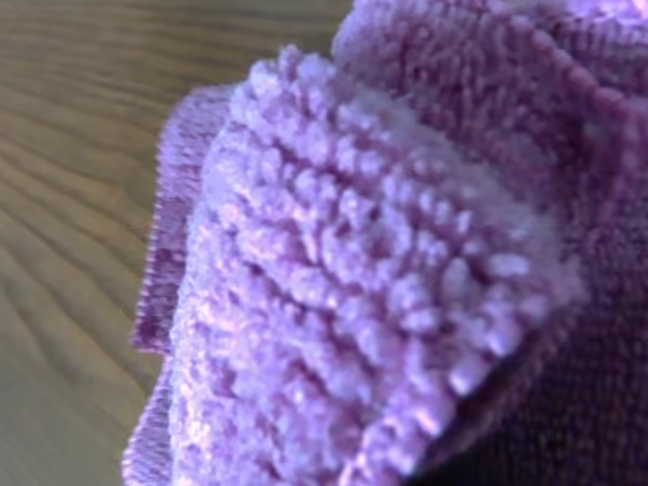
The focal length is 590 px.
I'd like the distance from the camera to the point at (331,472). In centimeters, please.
6.2 cm.
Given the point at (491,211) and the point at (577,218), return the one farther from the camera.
The point at (577,218).
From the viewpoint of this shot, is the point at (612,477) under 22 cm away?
Yes.
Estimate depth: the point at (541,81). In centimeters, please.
8.6 cm.
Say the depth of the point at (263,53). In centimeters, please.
17.0 cm.
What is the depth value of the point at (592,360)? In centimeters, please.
9.4 cm.
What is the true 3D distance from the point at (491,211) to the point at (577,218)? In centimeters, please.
3.2 cm.
